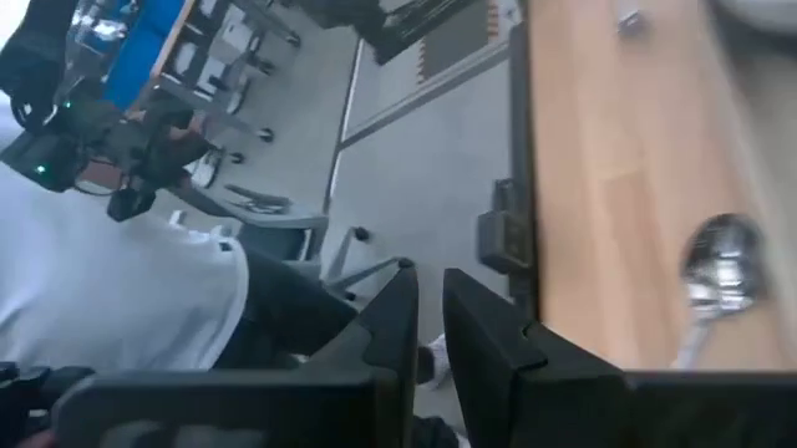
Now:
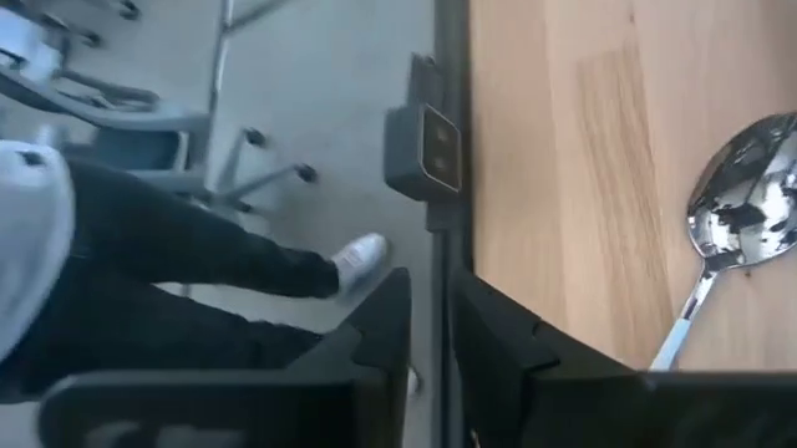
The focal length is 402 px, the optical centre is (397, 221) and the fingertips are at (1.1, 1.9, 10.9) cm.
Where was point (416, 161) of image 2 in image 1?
[499, 245]
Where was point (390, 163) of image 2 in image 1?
[482, 247]
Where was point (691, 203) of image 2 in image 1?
[682, 271]
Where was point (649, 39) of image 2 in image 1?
[655, 166]
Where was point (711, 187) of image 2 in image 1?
[692, 260]
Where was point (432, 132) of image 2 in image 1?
[509, 227]
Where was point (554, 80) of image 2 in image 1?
[593, 193]
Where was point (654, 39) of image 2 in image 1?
[658, 166]
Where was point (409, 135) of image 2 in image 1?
[493, 229]
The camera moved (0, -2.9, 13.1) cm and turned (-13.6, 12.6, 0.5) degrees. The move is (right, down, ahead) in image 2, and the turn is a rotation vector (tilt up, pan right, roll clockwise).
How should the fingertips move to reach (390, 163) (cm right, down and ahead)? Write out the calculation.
Same point in image 1: (482, 247)
Lens distortion: small, but the shift is too small to rely on once the turn is undone
Depth by eye ≈ 22.1 cm
Right of the camera = (x - centre x) × depth / focal length = (390 - 397) × 22.1 / 402 = -0.4 cm
Down from the camera = (y - centre y) × depth / focal length = (163 - 221) × 22.1 / 402 = -3.2 cm
From the fingertips = (right, down, depth) - fingertips = (-0.4, -3.2, 22.1) - (1.1, 1.9, 10.9) = (-1.5, -5.1, 11.2) cm
Would the fingertips close on that exact spot? no
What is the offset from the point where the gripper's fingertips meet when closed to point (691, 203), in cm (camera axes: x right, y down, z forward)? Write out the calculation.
Same point in image 1: (682, 271)
Lens distortion: small
Corrected for the turn = (682, 271) rotated by (13.6, -12.6, -0.5) degrees = (565, 173)
Disparity in x = 565 - 691 = -126 px
Pixels from centre = 565 - 397 = 168 px
Depth = (focal length × move right - pixels from centre × move ahead) / disparity = (402 × 0 - 168 × 13.1) / (-126) = (0 - 2200.8) / (-126) = -2200.8 / (-126) = 17.5 cm
Right of the camera ≈ 13.0 cm
Down from the camera ≈ -0.8 cm
From the fingertips = (right, down, depth) - fingertips = (13.0, -0.8, 17.5) - (1.1, 1.9, 10.9) = (11.9, -2.7, 6.6) cm
Would the fingertips close on that exact spot? no
